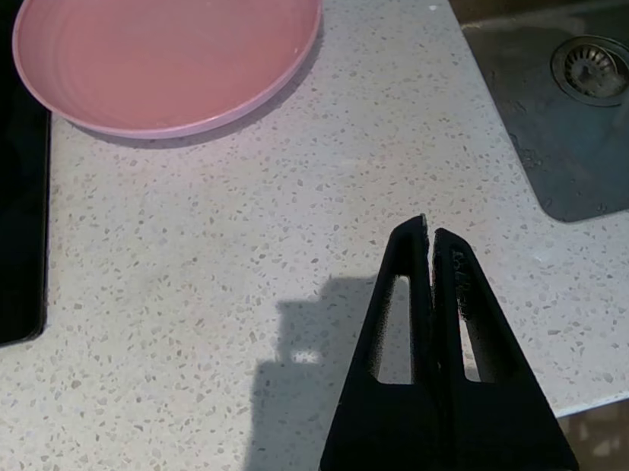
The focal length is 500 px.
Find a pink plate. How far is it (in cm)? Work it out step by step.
Pixel: (154, 56)
Edge pixels: (14, 58), (304, 58)
Size in pixels = 304 - 14 = 290 px
True size ~ 18.1 cm
Depth = focal length * true size / size in pixels = 500 * 18.1 / 290 = 31.2 cm
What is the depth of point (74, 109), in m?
0.30
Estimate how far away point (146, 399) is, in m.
0.24
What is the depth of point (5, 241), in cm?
27.4
